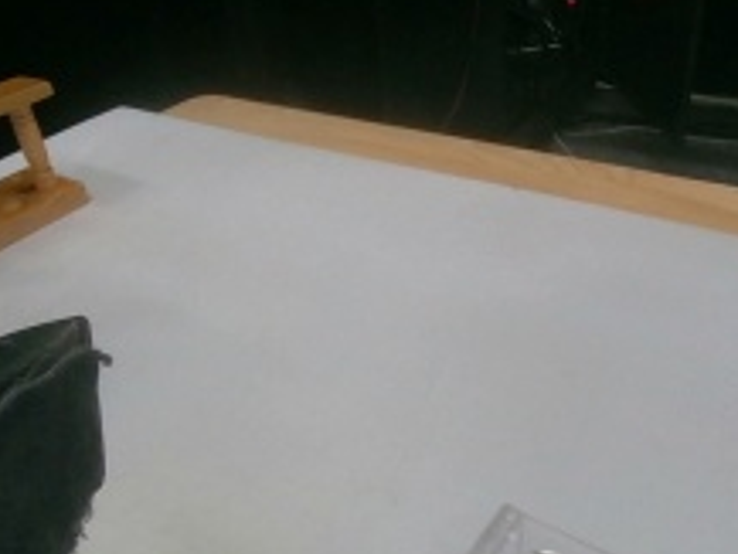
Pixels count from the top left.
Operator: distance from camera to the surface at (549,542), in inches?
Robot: 6.6 in
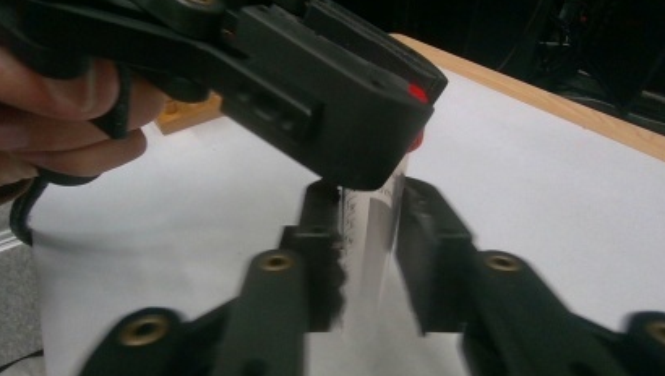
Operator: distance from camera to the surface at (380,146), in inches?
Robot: 3.1 in
